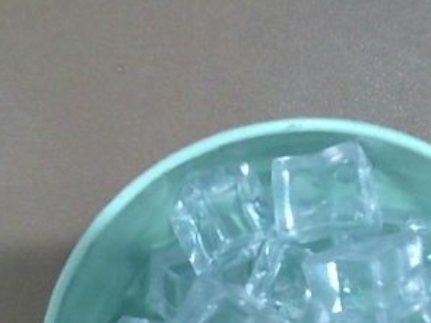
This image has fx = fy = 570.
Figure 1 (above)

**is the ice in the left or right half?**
Right.

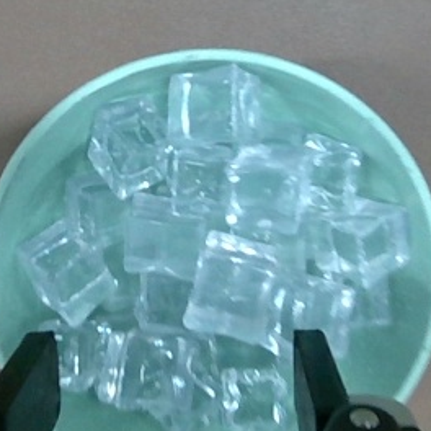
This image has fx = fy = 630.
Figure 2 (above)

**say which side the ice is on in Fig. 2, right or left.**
Left.

